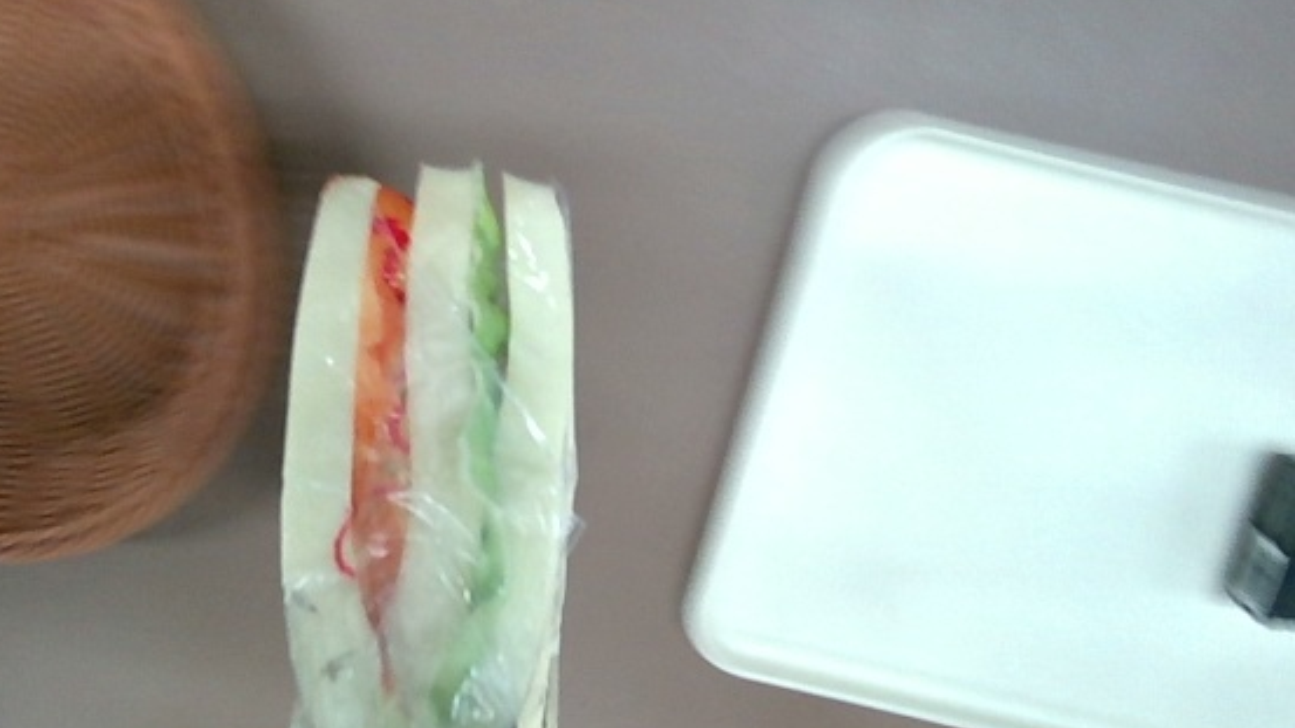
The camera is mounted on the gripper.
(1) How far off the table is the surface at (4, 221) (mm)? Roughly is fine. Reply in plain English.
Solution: It's 18 mm up.
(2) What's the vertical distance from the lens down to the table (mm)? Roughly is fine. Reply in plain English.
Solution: It's 392 mm up.
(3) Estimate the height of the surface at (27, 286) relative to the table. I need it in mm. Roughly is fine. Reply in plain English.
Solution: It's 18 mm up.
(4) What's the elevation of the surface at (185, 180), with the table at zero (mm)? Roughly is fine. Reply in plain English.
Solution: It's 20 mm up.
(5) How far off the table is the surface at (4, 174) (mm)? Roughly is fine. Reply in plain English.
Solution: It's 18 mm up.
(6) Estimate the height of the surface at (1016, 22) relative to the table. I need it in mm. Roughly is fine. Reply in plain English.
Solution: Its height is 0 mm.
